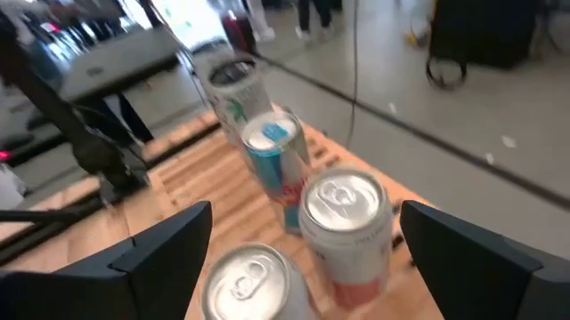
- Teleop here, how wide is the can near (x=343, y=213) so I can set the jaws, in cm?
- about 5.7 centimeters
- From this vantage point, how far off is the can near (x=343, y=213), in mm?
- about 189 millimeters
